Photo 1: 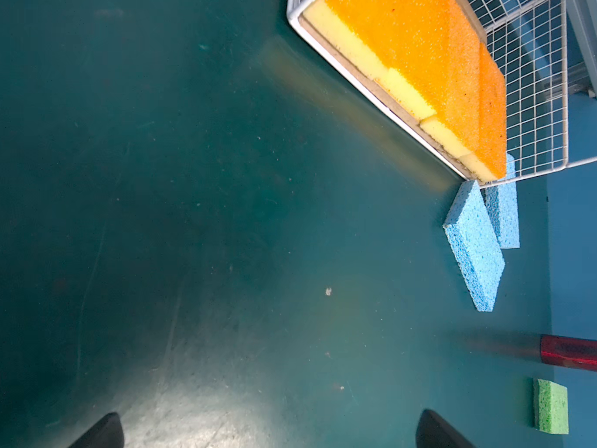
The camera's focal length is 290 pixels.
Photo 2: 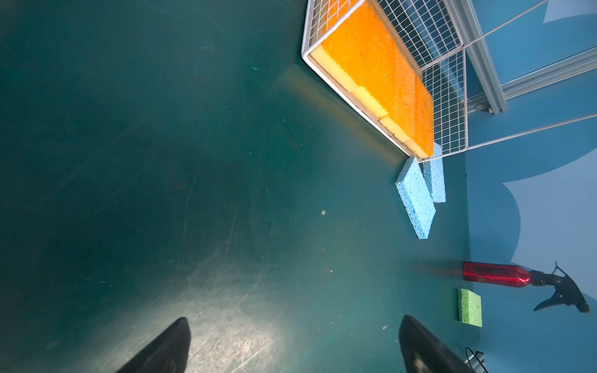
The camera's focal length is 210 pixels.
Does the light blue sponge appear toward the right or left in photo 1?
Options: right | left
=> right
